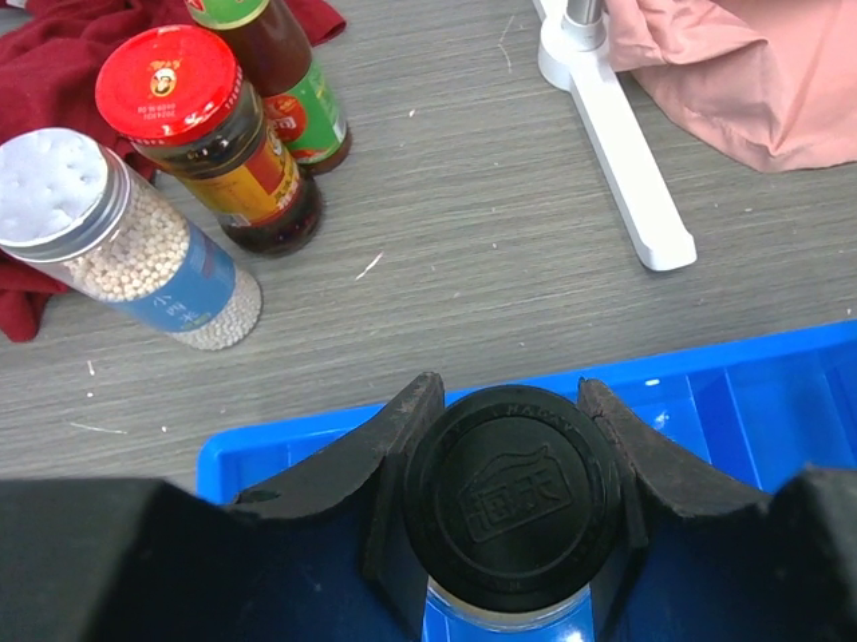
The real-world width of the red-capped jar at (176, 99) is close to 0.06 m.
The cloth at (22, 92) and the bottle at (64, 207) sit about 0.20 m from each other.
